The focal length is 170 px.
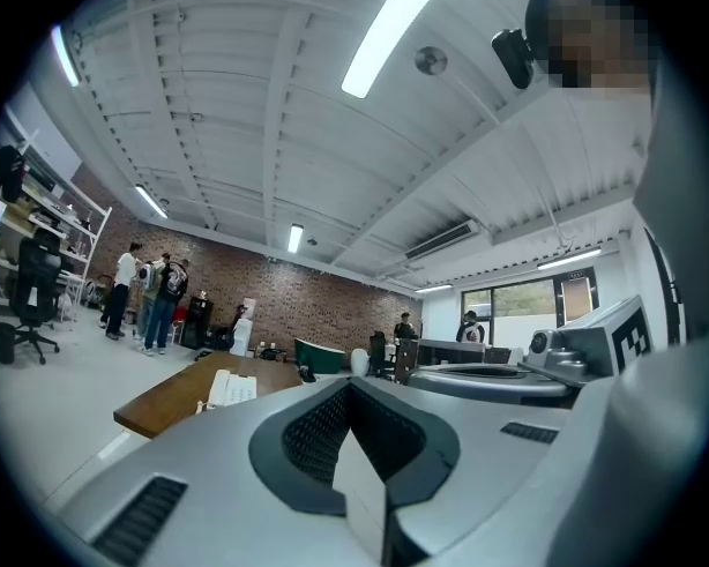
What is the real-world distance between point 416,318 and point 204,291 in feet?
19.132

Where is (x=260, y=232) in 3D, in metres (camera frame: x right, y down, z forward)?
(-2.197, -1.194, 3.693)

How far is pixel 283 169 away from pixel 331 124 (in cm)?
93.0

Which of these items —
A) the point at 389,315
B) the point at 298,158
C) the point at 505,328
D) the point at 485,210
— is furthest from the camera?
the point at 389,315

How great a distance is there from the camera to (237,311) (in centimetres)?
268.9

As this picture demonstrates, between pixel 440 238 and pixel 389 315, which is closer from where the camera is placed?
pixel 440 238

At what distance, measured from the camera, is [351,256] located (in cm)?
418.8

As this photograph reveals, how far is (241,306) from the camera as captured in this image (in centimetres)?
276.7

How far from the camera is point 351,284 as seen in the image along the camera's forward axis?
4.669 meters

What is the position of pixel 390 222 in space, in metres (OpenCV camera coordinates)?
(0.595, -1.003, 2.731)

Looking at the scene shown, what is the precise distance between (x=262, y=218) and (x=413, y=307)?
4.853 metres

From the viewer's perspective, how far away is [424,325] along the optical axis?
5.299 metres

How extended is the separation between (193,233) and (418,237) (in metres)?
4.990

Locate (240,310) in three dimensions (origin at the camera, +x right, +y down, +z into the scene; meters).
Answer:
(-2.005, 0.469, 2.729)

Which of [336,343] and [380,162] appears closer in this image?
[380,162]

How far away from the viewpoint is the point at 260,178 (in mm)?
2109

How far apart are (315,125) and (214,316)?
393.8 centimetres

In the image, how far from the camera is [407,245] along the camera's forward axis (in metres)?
3.349

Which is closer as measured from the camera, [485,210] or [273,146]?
[273,146]

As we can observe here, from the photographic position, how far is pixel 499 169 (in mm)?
1372

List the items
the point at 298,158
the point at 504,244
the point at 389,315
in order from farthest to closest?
the point at 389,315, the point at 504,244, the point at 298,158

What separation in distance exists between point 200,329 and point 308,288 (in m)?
2.546

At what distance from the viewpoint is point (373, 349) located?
390.4 cm
